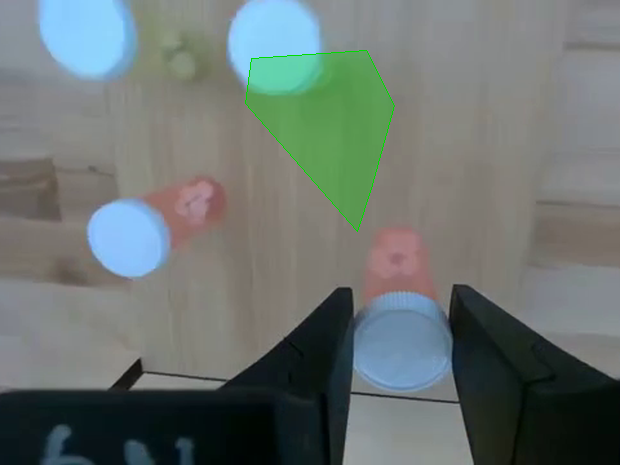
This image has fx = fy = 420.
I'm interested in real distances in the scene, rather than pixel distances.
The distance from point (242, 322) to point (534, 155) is 16.2cm.
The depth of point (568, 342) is 23.7cm.
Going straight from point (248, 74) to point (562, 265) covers 20.2cm.
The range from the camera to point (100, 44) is 12.8cm.
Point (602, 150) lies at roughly 20.4cm from the camera.
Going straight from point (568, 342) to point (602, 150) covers 11.5cm.
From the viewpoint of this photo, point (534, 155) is 17.0cm away.
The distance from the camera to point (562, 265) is 22.5cm.
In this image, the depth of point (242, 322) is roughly 22.2cm.
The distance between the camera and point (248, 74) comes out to 12.3cm.
